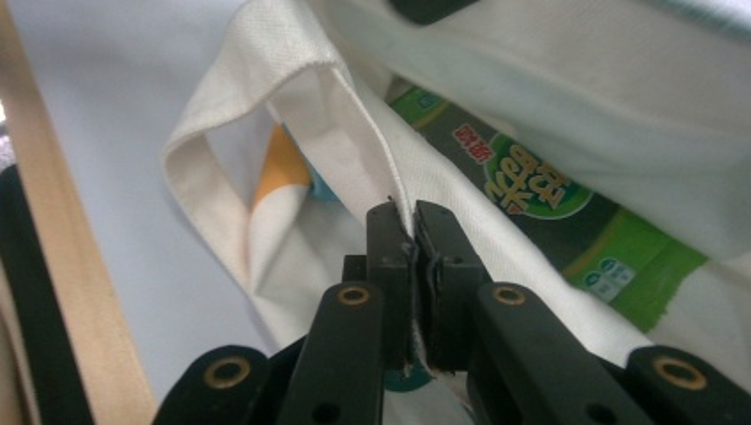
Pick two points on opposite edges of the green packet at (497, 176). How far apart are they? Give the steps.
True size ~ 15.2 cm
Endpoints: (391, 107), (674, 293)
Apparent size = sqrt((674 - 391)**2 + (293 - 107)**2) = 339 px
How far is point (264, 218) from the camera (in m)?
0.170
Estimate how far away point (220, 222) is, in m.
0.182
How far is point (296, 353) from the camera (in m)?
0.065
